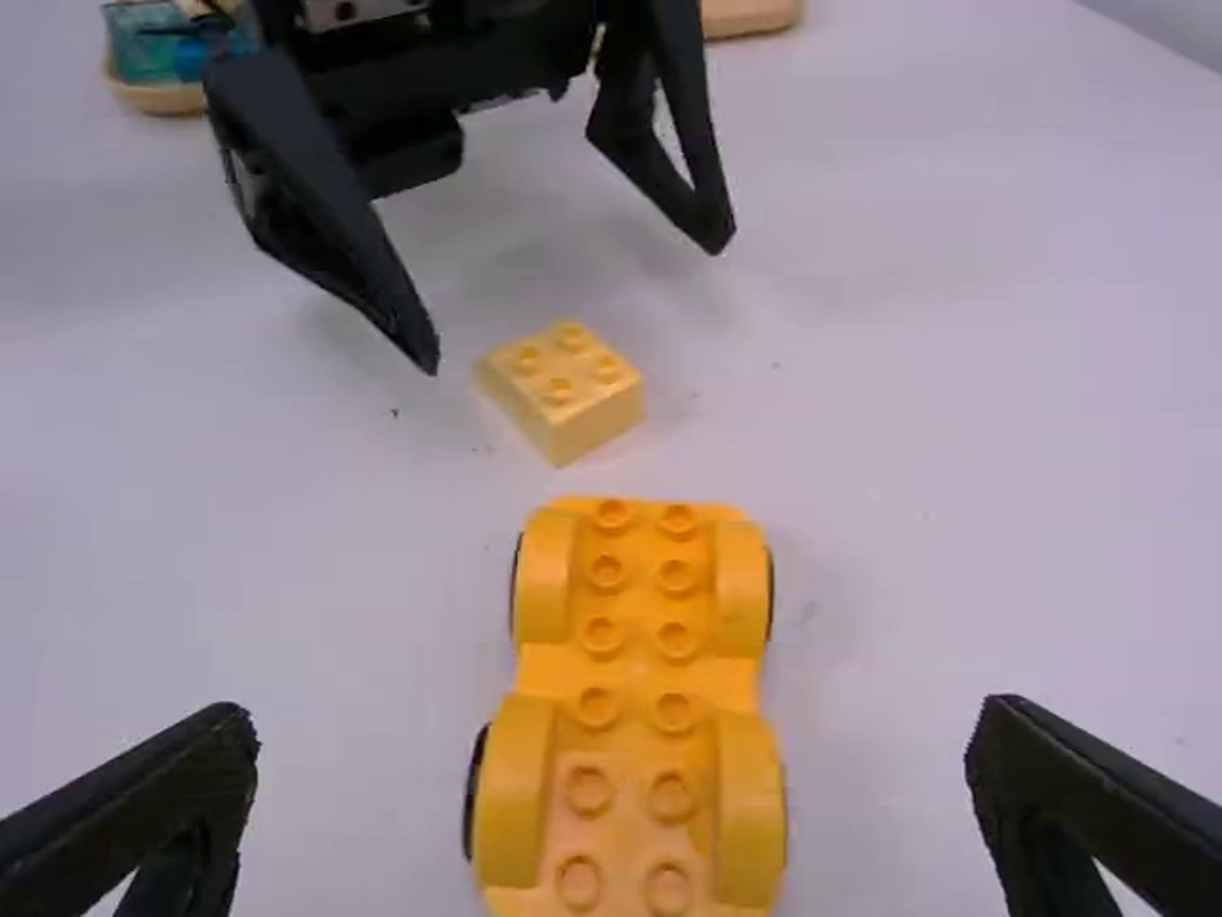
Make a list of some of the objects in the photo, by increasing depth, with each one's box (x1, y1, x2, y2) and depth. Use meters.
1. yellow toy car base: [464, 499, 787, 917], 0.145 m
2. yellow toy brick: [475, 321, 643, 466], 0.210 m

